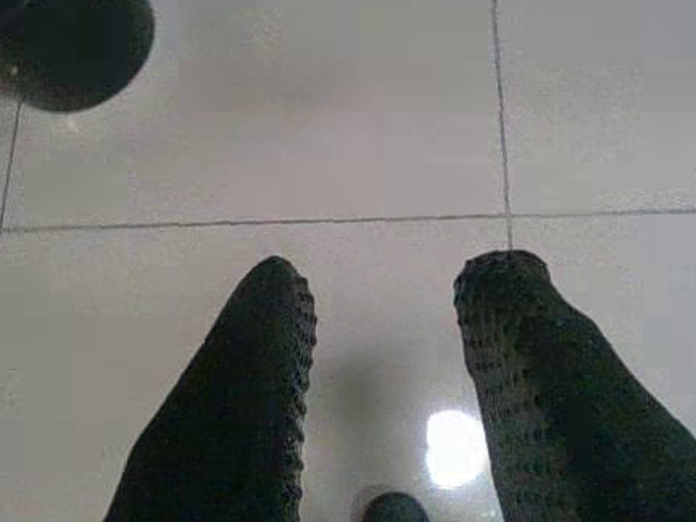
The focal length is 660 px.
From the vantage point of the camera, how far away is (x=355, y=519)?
61.5 centimetres

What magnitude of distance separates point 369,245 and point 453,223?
0.088 metres

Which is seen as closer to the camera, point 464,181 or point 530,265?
point 530,265

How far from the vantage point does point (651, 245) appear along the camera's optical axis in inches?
25.27

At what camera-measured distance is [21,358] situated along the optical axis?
0.681 m

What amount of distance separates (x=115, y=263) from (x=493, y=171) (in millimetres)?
409

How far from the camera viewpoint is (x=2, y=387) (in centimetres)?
67.5

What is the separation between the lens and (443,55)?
2.315 feet

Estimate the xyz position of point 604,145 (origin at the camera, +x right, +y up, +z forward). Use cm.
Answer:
(26.0, 11.7, 66.6)

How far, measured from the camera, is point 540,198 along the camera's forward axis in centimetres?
66.1

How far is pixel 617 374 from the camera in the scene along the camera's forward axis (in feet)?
0.224

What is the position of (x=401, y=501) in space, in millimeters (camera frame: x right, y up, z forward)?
(48, -220, 605)

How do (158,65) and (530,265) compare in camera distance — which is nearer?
(530,265)

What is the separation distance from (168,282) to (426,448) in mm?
309

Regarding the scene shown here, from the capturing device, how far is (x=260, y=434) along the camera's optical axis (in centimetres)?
6.4

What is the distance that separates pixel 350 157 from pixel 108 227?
0.273m

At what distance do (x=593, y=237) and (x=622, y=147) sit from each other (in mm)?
100

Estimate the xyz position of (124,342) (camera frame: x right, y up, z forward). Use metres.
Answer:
(-0.231, -0.084, 0.672)

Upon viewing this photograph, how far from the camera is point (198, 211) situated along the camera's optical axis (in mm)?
695

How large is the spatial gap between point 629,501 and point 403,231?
61.1 centimetres

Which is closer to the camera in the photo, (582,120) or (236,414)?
(236,414)
